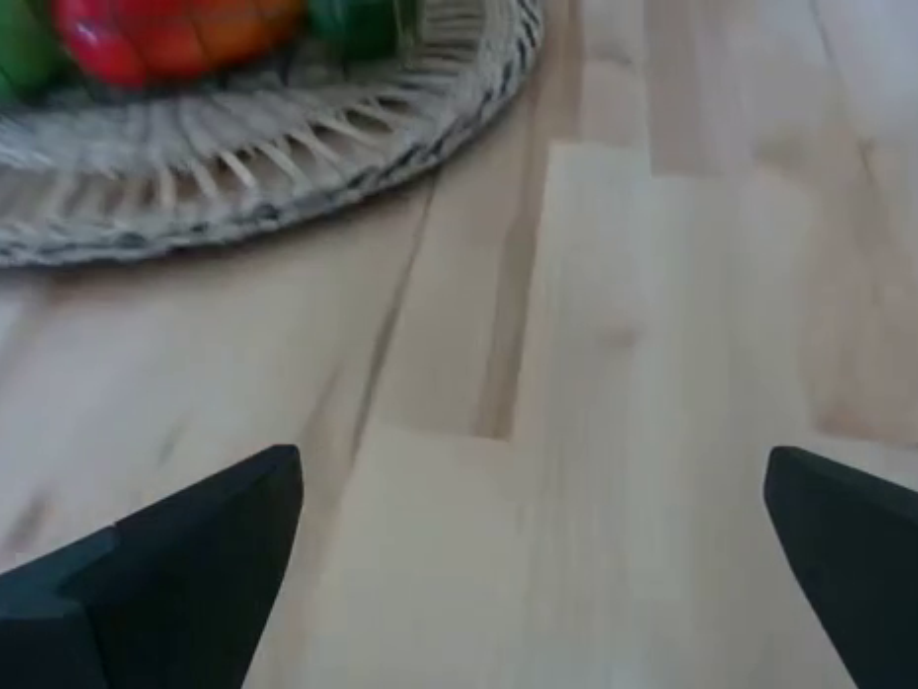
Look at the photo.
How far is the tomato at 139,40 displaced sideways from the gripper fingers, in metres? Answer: I'd say 0.157 m left.
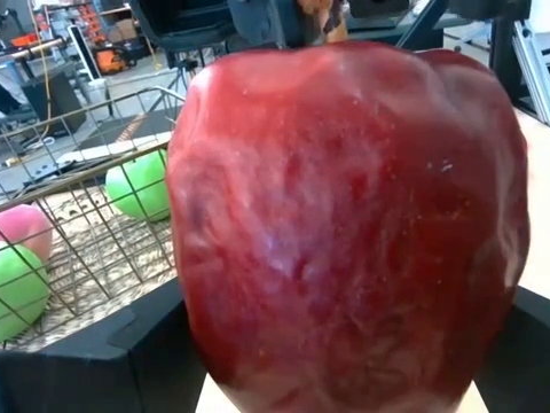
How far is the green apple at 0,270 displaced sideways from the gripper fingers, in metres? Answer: I'd say 0.241 m left.
